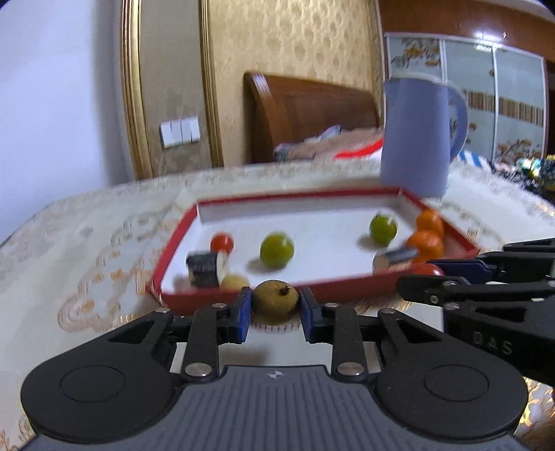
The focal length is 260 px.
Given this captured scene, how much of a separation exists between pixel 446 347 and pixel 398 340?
16 millimetres

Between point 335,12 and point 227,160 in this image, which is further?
point 335,12

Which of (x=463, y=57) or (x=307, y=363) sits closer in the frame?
(x=307, y=363)

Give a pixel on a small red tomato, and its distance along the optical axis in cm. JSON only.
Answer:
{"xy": [222, 242], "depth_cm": 27.9}

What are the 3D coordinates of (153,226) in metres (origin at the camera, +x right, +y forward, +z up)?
(-0.190, 0.376, 0.008)

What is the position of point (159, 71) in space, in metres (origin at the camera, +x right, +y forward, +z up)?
(-0.427, 0.761, 0.591)

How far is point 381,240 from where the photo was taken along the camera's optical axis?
0.932 ft

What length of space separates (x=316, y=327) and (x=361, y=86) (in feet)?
8.904

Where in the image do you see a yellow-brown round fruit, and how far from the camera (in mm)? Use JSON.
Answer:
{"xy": [276, 301], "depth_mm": 136}

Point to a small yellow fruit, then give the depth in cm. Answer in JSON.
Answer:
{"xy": [234, 281], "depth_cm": 21.4}

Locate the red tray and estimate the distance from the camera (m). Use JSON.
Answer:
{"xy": [347, 282], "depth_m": 0.198}

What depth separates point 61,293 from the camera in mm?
228

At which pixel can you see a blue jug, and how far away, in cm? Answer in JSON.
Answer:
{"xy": [416, 139], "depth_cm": 40.0}

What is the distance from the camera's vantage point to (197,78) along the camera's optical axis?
2.928 feet

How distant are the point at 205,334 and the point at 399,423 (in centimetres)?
6.3

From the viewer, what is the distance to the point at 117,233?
360mm

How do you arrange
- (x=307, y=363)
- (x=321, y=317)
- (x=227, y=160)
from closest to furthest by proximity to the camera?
1. (x=321, y=317)
2. (x=307, y=363)
3. (x=227, y=160)

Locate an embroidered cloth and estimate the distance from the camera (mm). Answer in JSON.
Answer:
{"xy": [87, 264], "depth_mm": 283}

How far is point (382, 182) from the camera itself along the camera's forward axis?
0.493 meters

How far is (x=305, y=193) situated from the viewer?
14.40 inches

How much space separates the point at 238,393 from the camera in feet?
0.170

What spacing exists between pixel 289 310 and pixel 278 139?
3.927ft

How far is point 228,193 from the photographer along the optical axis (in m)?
0.482
